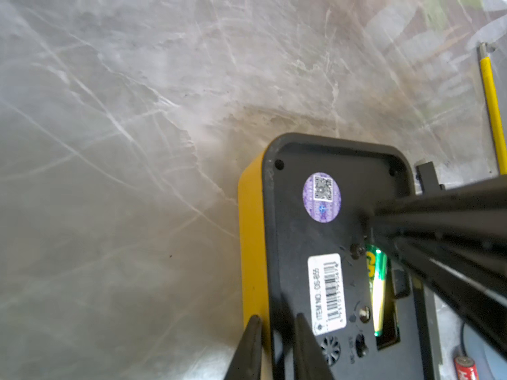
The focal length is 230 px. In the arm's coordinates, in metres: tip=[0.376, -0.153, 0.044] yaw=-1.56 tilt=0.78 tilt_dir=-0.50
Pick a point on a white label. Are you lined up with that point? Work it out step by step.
White label: pixel (327, 293)
Where the gripper would land, going straight down: (276, 329)
Error right in the picture ≈ 0.026 m
Error up in the picture ≈ 0.012 m
Picture right, in the arm's axes = (cos(yaw), sin(yaw)) = (cos(-1.56), sin(-1.56)) = (0.011, -1.000)
Picture up, in the arm's axes = (-sin(yaw), cos(yaw)) = (1.000, 0.011)
Move = error right × picture right + error up × picture up = 0.026 × (0.011, -1.000) + 0.012 × (1.000, 0.011) = (0.012, -0.026) m
New position = tip + move = (0.376, -0.153) + (0.012, -0.026) = (0.388, -0.179) m
Length of the move = √(0.012² + (-0.026)²) = 0.029 m
Lined up (within 0.02 m)? 0.029 ≥ 0.02, so no
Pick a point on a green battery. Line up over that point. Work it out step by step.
Green battery: pixel (377, 288)
Where the gripper would land, going straight down: (276, 329)
Error right in the picture ≈ 0.059 m
Error up in the picture ≈ 0.011 m
Picture right, in the arm's axes = (cos(yaw), sin(yaw)) = (cos(-1.56), sin(-1.56)) = (0.011, -1.000)
Picture up, in the arm's axes = (-sin(yaw), cos(yaw)) = (1.000, 0.011)
Move = error right × picture right + error up × picture up = 0.059 × (0.011, -1.000) + 0.011 × (1.000, 0.011) = (0.012, -0.059) m
New position = tip + move = (0.376, -0.153) + (0.012, -0.059) = (0.388, -0.212) m
Length of the move = √(0.012² + (-0.059)²) = 0.060 m
Already lined up (within 0.02 m)? 0.060 ≥ 0.02, so no
